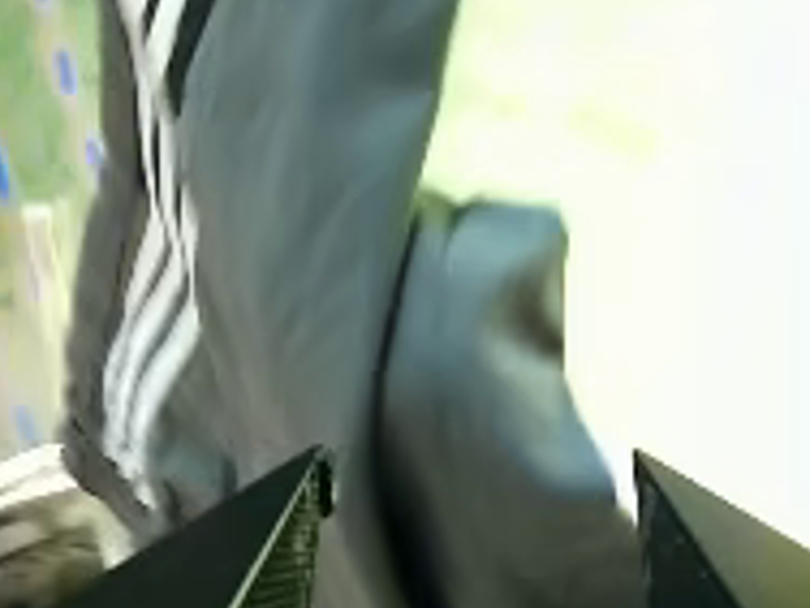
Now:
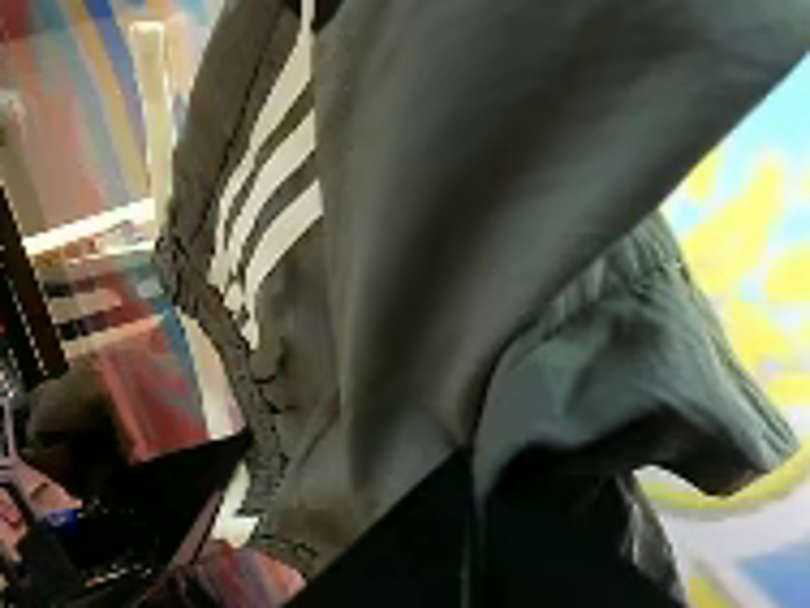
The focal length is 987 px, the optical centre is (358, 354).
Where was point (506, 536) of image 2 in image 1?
on the gripper
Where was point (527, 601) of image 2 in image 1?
on the gripper
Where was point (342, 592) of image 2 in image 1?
on the gripper
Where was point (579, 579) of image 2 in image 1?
on the gripper
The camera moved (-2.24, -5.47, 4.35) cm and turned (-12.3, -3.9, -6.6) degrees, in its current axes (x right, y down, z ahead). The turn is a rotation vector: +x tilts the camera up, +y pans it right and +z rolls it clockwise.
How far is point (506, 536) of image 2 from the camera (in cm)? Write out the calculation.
Match in image 1: it moves with the camera, so can't triangulate
Depth by eye ≈ 13.1 cm
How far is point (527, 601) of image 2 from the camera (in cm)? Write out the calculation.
Match in image 1: it moves with the camera, so can't triangulate
Depth by eye ≈ 11.6 cm
